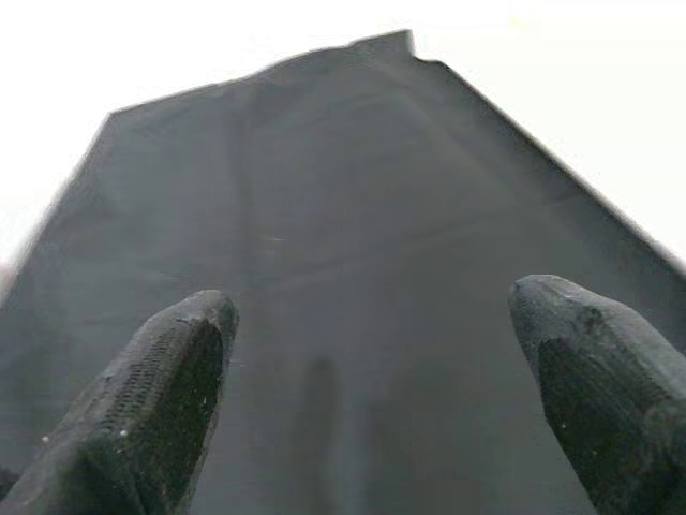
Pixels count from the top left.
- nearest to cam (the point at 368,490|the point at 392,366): the point at 368,490
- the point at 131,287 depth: 32.3 cm
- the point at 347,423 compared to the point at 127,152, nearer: the point at 347,423
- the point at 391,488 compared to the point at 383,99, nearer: the point at 391,488
